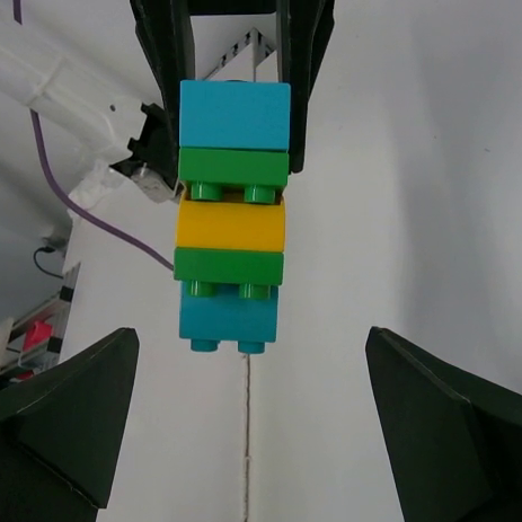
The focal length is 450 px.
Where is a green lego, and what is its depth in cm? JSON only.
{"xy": [208, 169], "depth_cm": 12.5}
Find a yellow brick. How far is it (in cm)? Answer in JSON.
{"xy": [230, 224], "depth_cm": 12.7}
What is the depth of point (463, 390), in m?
0.091
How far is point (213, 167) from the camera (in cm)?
12.5
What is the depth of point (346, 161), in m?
0.469
